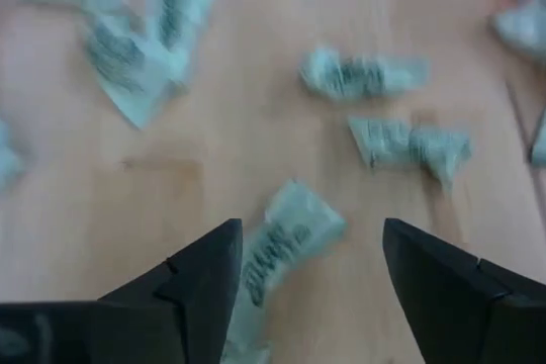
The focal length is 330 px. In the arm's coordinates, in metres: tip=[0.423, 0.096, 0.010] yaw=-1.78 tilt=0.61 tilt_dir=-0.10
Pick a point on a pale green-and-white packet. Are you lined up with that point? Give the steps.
Pale green-and-white packet: pixel (303, 225)
Spot straight below the gripper: (320, 239)
Gap right in the picture ≈ -0.005 m
Gap up in the picture ≈ 0.005 m
Picture right, in the arm's axes = (cos(yaw), sin(yaw)) = (cos(-1.78), sin(-1.78)) = (-0.208, -0.978)
Picture up, in the arm's axes = (-sin(yaw), cos(yaw)) = (0.978, -0.208)
Move = gap right · picture right + gap up · picture up = -0.005 · (-0.208, -0.978) + 0.005 · (0.978, -0.208) = (0.006, 0.004) m
New position = tip + move = (0.423, 0.096) + (0.006, 0.004) = (0.429, 0.100) m
Distance to move = √(0.006² + 0.004²) = 0.007 m
Lined up (within 0.02 m)? 0.007 < 0.02, so yes
